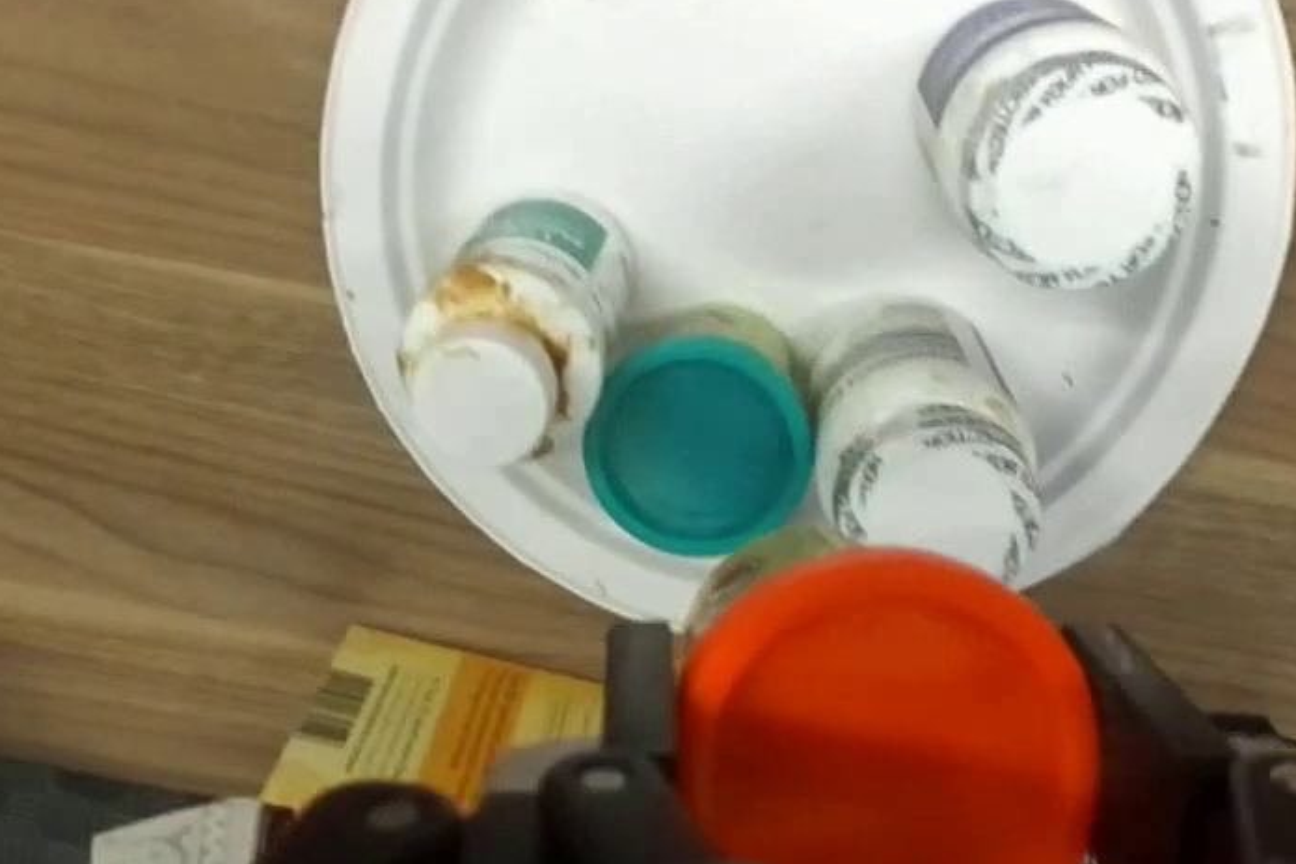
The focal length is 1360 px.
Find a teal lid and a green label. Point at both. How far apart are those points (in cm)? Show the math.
Teal lid: pixel (701, 432), depth ≈ 30.6 cm
Green label: pixel (535, 218), depth ≈ 30.5 cm
Gap across the image ≈ 6.1 cm
Depth gap = 30.6 - 30.5 = 0.1 cm
Distance = √(gap across the image² + depth gap²) = √(6.1² + 0.1²) = 6.1 cm
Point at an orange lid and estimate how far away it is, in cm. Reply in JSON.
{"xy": [891, 755], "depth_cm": 15.3}
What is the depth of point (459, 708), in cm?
36.8
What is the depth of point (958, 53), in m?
0.282
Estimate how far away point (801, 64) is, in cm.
31.6
